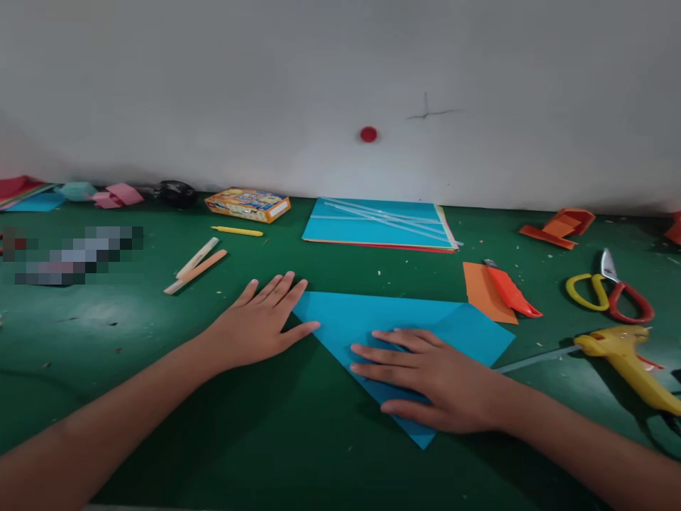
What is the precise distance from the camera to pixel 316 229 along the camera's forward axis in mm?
475

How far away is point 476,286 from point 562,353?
0.488 ft

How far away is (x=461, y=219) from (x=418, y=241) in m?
0.171

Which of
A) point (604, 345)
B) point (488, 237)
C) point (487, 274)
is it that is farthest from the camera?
point (488, 237)

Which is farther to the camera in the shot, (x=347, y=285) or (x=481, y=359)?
(x=347, y=285)

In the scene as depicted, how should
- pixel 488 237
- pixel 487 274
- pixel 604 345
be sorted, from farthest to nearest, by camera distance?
pixel 488 237, pixel 487 274, pixel 604 345

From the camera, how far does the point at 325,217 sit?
0.508 m

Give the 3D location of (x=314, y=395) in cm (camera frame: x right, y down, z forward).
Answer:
(-2.9, 20.5, 24.9)

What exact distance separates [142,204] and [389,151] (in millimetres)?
606

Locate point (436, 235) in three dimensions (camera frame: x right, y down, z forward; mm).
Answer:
(202, -54, 460)

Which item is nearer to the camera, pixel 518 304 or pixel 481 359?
pixel 481 359

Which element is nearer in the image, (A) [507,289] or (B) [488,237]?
(A) [507,289]

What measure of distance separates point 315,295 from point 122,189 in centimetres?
54.8

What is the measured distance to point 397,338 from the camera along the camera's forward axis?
0.268 meters

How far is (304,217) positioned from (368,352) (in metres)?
0.389

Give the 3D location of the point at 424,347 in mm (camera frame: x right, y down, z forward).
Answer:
(97, 140, 252)

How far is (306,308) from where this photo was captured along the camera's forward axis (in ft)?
1.086

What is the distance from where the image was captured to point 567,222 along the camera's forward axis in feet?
1.425

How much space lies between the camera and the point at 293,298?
1.101ft

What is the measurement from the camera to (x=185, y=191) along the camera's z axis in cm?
51.7

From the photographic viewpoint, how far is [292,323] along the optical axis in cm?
31.3

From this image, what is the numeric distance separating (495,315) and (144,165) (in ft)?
2.858

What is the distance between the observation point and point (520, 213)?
0.555m
